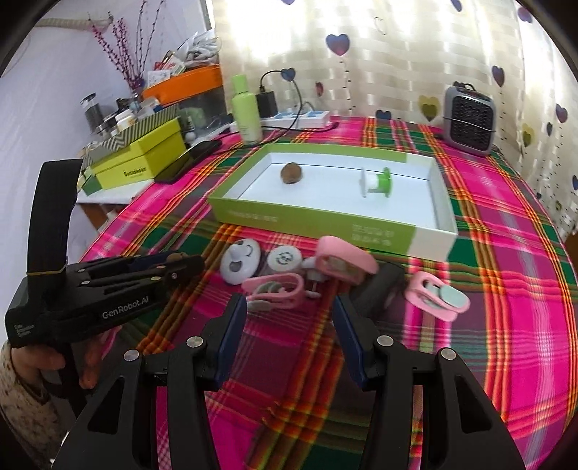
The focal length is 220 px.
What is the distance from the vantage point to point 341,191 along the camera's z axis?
254 mm

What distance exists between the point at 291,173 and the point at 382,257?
0.503 feet

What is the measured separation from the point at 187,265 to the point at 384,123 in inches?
20.28

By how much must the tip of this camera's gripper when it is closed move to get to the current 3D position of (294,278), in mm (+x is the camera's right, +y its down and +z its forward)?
(4, -10, 31)

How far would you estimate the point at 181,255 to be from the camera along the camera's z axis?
0.187 meters

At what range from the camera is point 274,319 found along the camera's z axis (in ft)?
0.513

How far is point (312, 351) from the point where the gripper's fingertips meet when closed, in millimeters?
39

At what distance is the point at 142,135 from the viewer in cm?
39.1

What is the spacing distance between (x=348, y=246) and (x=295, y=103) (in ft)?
1.975

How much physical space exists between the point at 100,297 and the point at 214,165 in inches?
13.20

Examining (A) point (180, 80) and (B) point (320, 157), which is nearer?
(B) point (320, 157)

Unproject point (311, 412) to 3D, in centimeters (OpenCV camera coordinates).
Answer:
(1.5, 10.2, 10.5)

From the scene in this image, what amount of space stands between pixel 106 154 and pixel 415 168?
620 millimetres

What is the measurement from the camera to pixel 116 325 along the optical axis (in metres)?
0.092

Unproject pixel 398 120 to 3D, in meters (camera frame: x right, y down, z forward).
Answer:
(0.287, -0.315, 0.460)

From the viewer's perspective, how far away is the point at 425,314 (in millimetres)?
136

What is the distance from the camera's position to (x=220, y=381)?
0.065 meters

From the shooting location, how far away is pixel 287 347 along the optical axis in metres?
0.139

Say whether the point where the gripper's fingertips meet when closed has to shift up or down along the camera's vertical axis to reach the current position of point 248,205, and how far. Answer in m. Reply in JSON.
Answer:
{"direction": "up", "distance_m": 0.072}

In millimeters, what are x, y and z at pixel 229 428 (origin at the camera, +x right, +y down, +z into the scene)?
(-37, 118, 101)

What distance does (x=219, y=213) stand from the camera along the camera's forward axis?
23.3cm

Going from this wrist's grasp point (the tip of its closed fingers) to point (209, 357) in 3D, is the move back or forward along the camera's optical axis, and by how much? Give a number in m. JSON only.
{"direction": "back", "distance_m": 0.059}

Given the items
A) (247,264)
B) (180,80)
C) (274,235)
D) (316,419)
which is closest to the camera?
(316,419)

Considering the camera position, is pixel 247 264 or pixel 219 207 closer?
pixel 247 264

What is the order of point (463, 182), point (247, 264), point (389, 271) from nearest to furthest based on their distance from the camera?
point (389, 271), point (247, 264), point (463, 182)

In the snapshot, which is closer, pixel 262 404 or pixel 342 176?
pixel 262 404

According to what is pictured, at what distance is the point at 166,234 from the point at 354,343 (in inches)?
10.11
